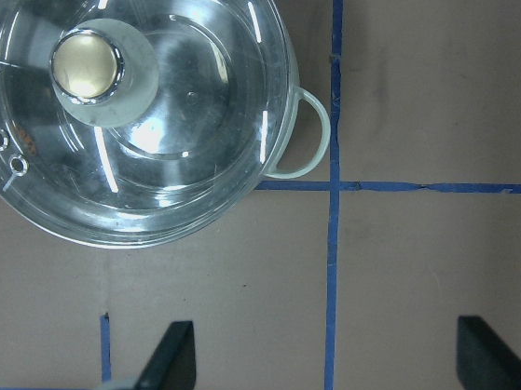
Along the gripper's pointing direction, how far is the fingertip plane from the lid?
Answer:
126 millimeters.
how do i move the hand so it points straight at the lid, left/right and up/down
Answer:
106 millimeters to the left; 103 millimeters up.
